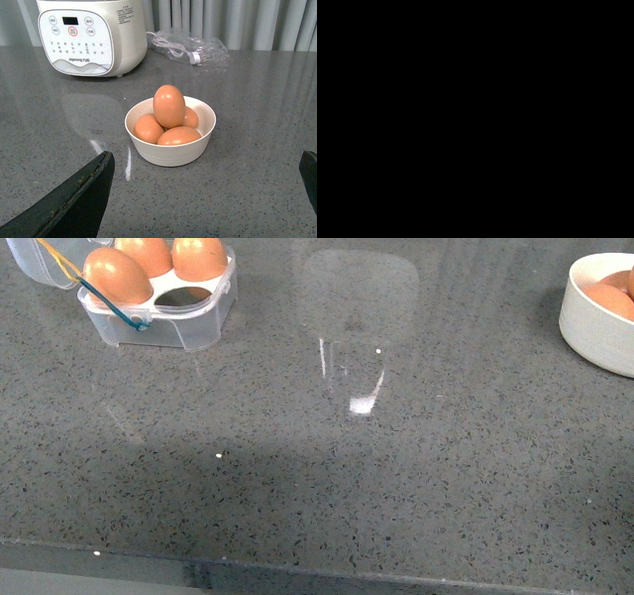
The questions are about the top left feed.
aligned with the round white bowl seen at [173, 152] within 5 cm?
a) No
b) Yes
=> a
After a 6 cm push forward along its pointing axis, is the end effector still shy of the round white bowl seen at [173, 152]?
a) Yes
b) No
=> a
